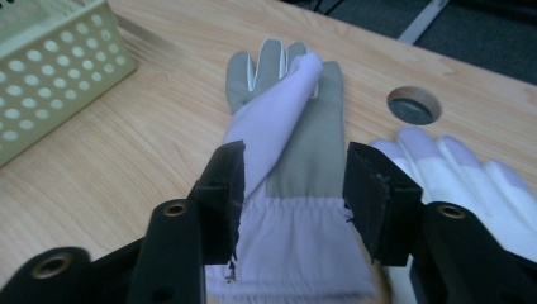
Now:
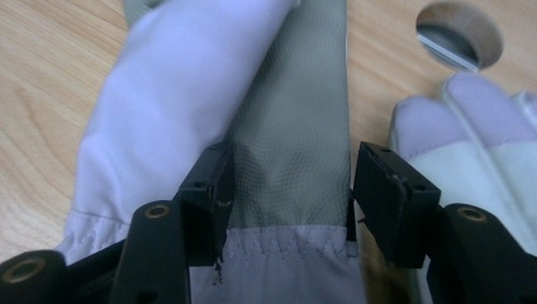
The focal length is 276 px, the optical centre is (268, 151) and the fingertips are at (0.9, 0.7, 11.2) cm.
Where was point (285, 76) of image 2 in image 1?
[307, 132]
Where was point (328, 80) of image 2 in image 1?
[332, 130]
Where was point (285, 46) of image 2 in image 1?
[308, 117]
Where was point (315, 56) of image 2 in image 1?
[325, 120]
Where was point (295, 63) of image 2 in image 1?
[314, 124]
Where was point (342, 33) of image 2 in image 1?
[341, 107]
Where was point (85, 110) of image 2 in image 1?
[207, 153]
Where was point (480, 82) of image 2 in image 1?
[416, 130]
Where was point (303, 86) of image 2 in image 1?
[319, 137]
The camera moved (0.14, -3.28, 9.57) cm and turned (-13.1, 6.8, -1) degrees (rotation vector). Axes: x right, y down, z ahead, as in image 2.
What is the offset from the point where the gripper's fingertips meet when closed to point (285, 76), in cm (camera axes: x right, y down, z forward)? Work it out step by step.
Same point in image 1: (307, 132)
Lens distortion: small
With the camera's turn undone = (307, 132) rotated by (13.1, -6.8, 1) degrees = (276, 67)
Parallax in x = 276 - 285 = -9 px, too small to triangulate
Depth by eye: about 11.0 cm
Right of the camera = (x - centre x) * depth / focal length = (285 - 268) * 11.0 / 276 = 0.7 cm
Down from the camera = (y - centre y) * depth / focal length = (76 - 151) * 11.0 / 276 = -3.0 cm
From the fingertips = (right, down, depth) - fingertips = (0.7, -3.0, 11.0) - (0.9, 0.7, 11.2) = (-0.2, -3.7, -0.2) cm
Between the fingers? no
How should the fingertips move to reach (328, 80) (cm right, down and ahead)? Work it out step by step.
Same point in image 1: (332, 130)
Lens distortion: small
With the camera's turn undone = (332, 130) rotated by (13.1, -6.8, 1) degrees = (301, 66)
Parallax in x = 301 - 328 = -27 px
Pixels from centre = 301 - 268 = 33 px
Depth = (focal length * move right - pixels from centre * move ahead) / parallax = (276 * 0.14 - 33 * 9.57) / (-27) = (38.64 - 315.81) / (-27) = -277.17 / (-27) = 10.3 cm
Right of the camera = (x - centre x) * depth / focal length = (328 - 268) * 10.3 / 276 = 2.2 cm
Down from the camera = (y - centre y) * depth / focal length = (80 - 151) * 10.3 / 276 = -2.6 cm
From the fingertips = (right, down, depth) - fingertips = (2.2, -2.6, 10.3) - (0.9, 0.7, 11.2) = (1.3, -3.3, -0.9) cm
Between the fingers? no
